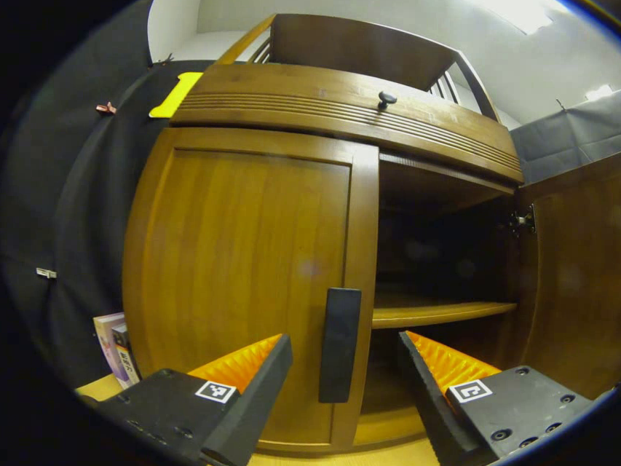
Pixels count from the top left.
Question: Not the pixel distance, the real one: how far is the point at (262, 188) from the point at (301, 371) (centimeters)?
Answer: 22.4 centimeters.

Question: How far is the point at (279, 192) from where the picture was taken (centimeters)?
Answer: 23.7 centimeters.

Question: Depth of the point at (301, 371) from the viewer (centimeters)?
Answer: 20.9 centimeters.

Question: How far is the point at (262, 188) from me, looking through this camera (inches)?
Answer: 9.3 inches.

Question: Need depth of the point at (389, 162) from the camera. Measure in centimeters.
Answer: 26.6 centimeters.

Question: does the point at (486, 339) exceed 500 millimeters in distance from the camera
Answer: No.

